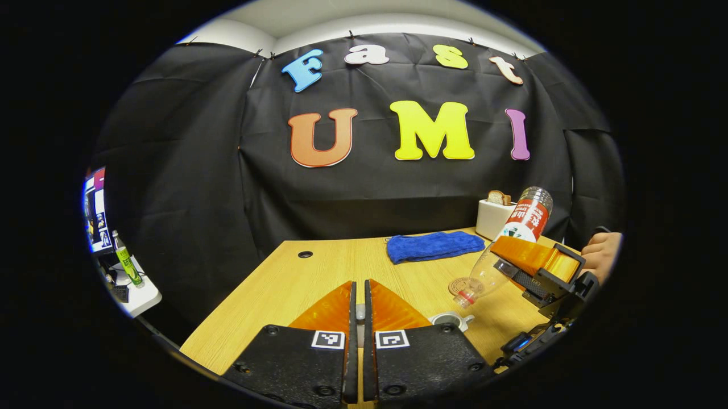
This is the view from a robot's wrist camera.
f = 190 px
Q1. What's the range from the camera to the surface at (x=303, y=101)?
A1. The depth is 66.7cm.

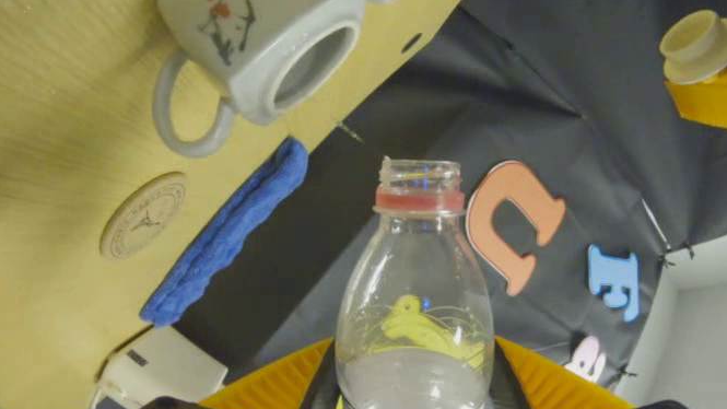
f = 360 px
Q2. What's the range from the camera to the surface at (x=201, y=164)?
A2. The depth is 30.1cm.

